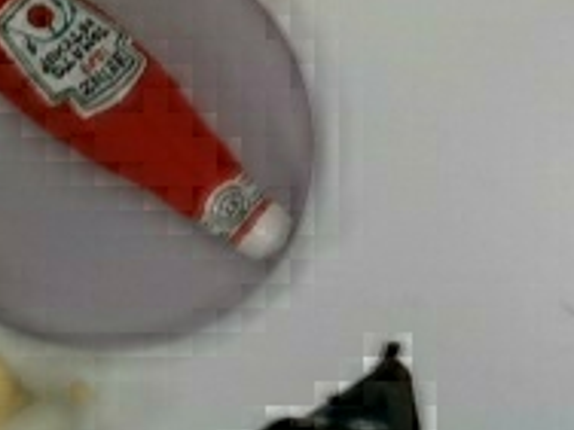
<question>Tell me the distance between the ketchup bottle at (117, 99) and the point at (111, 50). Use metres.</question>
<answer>About 0.027m.</answer>
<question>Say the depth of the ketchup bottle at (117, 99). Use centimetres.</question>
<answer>I'd estimate 52.0cm.</answer>
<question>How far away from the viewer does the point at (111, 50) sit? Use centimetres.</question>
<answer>52.3cm.</answer>
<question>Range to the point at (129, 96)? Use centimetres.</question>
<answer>It's roughly 52.1cm from the lens.</answer>
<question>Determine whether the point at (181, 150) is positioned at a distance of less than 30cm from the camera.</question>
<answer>no</answer>
